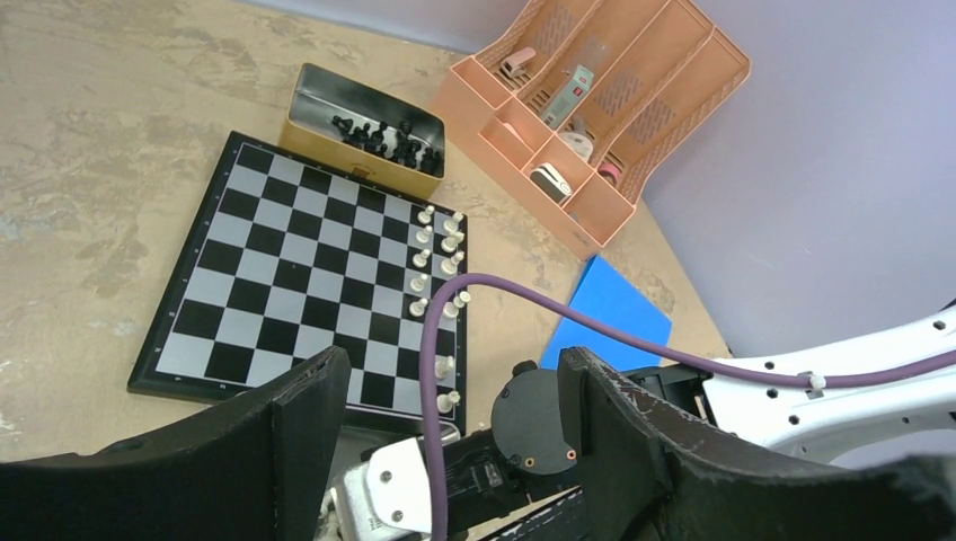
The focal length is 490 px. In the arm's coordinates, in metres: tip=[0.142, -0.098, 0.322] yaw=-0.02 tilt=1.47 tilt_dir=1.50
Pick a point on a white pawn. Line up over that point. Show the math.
White pawn: pixel (419, 259)
Spot straight below the gripper: (271, 516)
Offset right in the image ≈ 0.091 m
Offset up in the image ≈ 0.266 m
Image right, in the arm's axes = (cos(yaw), sin(yaw)) = (cos(-0.02), sin(-0.02)) = (1.000, -0.020)
Image up, in the arm's axes = (-sin(yaw), cos(yaw)) = (0.020, 1.000)
Move = offset right × image right + offset up × image up = 0.091 × (1.000, -0.020) + 0.266 × (0.020, 1.000) = (0.096, 0.264) m
Target = tip + move = (0.142, -0.098) + (0.096, 0.264) = (0.238, 0.166) m
Length of the move = √(0.096² + 0.264²) = 0.281 m
Already lined up (within 0.02 m)? 0.281 ≥ 0.02, so no
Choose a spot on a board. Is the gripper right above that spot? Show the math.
Board: pixel (293, 273)
Spot straight below the gripper: (271, 516)
Offset right in the image ≈ -0.033 m, ignoring height (the point only appears right of the landing spot because of the viewpoint)
Offset up in the image ≈ 0.205 m
Image right, in the arm's axes = (cos(yaw), sin(yaw)) = (cos(-0.02), sin(-0.02)) = (1.000, -0.020)
Image up, in the arm's axes = (-sin(yaw), cos(yaw)) = (0.020, 1.000)
Move = offset right × image right + offset up × image up = -0.033 × (1.000, -0.020) + 0.205 × (0.020, 1.000) = (-0.029, 0.206) m
Target = tip + move = (0.142, -0.098) + (-0.029, 0.206) = (0.113, 0.108) m
Length of the move = √((-0.029)² + 0.206²) = 0.208 m
Lined up (within 0.02 m)? 0.208 ≥ 0.02, so no
